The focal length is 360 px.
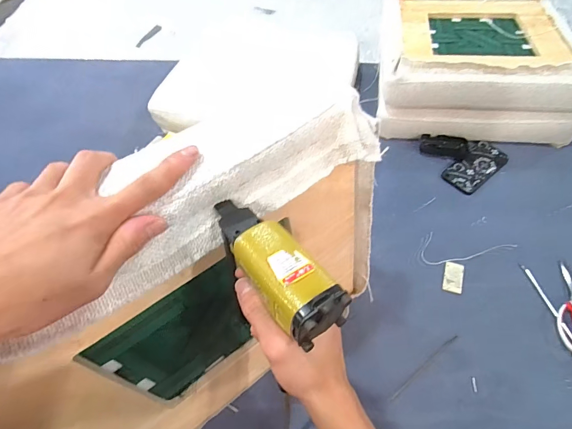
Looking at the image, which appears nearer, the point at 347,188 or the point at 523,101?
the point at 347,188

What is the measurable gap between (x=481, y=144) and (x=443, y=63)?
0.745 feet

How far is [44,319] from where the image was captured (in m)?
0.226

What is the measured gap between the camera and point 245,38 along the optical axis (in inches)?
58.83

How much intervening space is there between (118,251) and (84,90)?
3.784ft

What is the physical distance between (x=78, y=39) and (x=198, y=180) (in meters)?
1.656

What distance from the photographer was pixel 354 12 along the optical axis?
5.192 ft

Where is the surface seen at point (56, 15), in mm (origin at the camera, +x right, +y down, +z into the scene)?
(-1028, -897, 1735)

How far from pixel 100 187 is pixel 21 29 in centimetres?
187.0

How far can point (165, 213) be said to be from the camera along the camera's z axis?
11.26 inches

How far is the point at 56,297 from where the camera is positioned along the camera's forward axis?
227 millimetres

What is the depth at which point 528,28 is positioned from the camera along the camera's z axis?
34.48 inches

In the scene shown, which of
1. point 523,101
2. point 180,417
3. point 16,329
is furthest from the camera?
point 523,101

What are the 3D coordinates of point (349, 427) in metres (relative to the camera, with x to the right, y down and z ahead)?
(0.051, 0.168, 0.274)

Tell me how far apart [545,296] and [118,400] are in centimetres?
69.7

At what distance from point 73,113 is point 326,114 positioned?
108.4 cm

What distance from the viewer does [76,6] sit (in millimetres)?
1785

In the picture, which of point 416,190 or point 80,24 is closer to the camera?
point 416,190

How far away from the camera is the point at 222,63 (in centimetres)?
103.3

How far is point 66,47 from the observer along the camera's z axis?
1.528 m

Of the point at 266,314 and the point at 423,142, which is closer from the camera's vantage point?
the point at 266,314

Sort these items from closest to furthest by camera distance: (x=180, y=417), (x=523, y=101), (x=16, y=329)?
(x=16, y=329) < (x=180, y=417) < (x=523, y=101)

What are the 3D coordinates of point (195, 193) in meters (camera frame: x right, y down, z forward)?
(-0.071, -0.017, 0.295)
